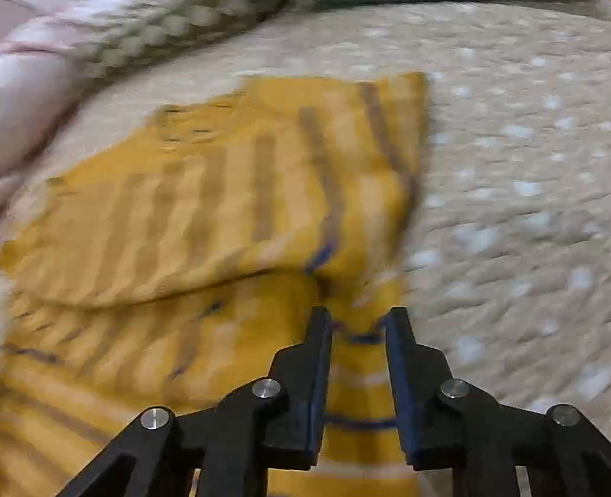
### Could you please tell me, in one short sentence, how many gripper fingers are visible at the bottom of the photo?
There are two gripper fingers visible.

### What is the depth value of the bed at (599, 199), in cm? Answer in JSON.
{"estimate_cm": 15.5}

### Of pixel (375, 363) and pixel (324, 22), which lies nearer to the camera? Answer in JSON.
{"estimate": "pixel (375, 363)"}

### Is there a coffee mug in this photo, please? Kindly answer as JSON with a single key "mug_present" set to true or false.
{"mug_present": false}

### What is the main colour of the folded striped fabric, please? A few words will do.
Mustard yellow

